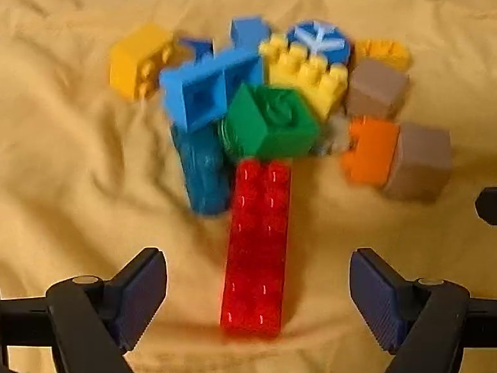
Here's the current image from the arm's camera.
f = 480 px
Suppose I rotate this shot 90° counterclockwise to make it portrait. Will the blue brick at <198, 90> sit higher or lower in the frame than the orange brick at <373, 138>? lower
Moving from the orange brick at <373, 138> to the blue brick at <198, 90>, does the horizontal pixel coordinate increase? no
